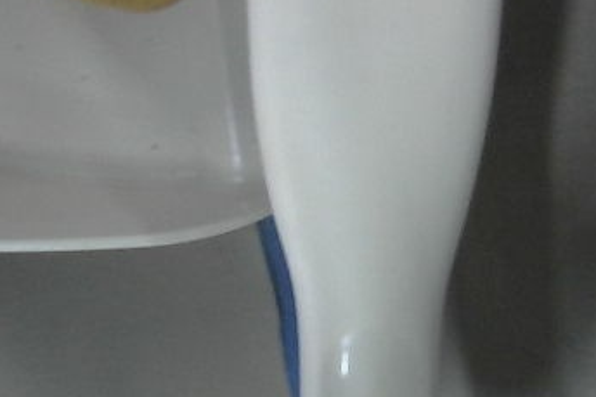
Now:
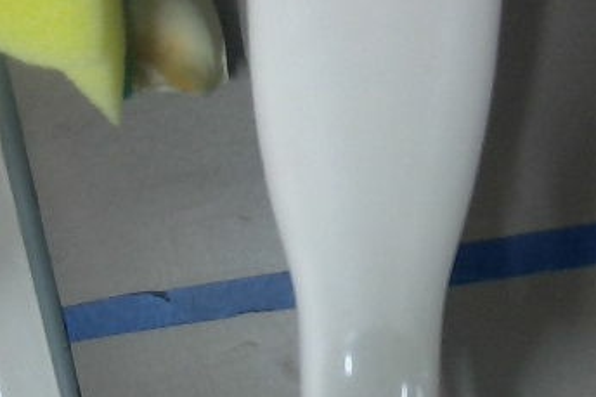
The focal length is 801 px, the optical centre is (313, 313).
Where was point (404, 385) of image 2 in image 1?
moved
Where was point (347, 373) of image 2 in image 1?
moved
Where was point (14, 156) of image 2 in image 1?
out of view
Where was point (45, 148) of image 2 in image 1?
out of view
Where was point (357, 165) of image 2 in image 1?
moved
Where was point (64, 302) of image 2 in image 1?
out of view
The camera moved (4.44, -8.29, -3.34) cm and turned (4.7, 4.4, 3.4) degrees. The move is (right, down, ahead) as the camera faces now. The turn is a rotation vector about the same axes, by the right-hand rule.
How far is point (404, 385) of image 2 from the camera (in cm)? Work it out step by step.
Match in image 1: it moved, so can't triangulate
Depth ~ 14.1 cm
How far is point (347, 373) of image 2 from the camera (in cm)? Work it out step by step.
Match in image 1: it moved, so can't triangulate
Depth ~ 14.1 cm
